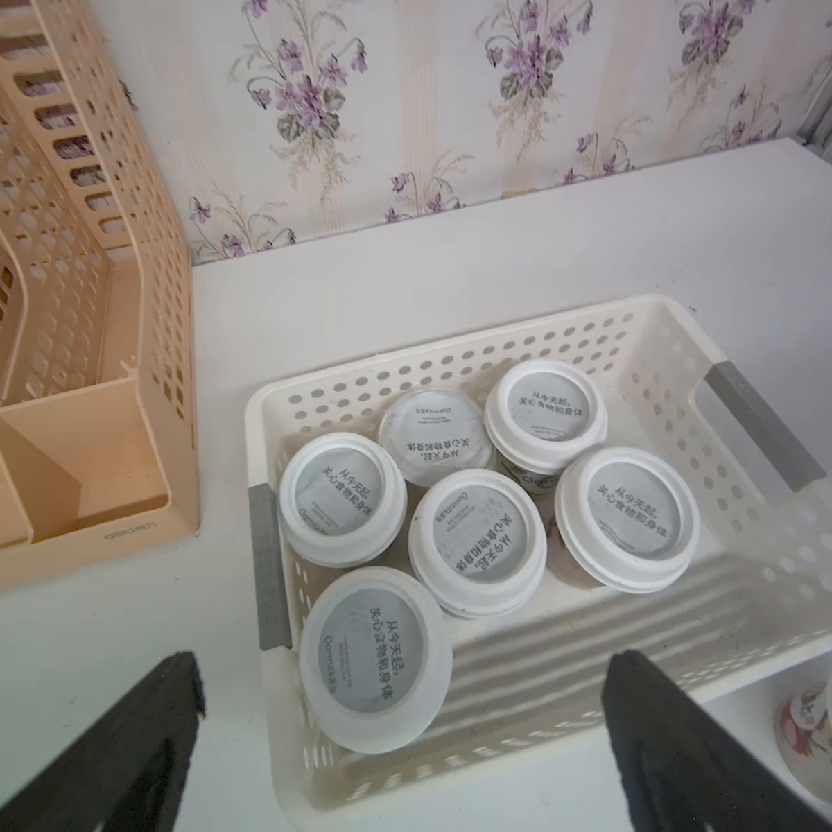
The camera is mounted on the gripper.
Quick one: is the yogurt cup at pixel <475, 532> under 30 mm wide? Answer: No
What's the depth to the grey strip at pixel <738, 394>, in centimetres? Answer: Roughly 27.5 cm from the viewpoint.
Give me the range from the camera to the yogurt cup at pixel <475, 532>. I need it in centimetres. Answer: Maybe 24.6 cm.
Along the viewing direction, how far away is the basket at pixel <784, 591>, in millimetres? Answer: About 269 mm.
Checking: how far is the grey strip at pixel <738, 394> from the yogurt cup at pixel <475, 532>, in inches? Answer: Straight line: 7.0 in.
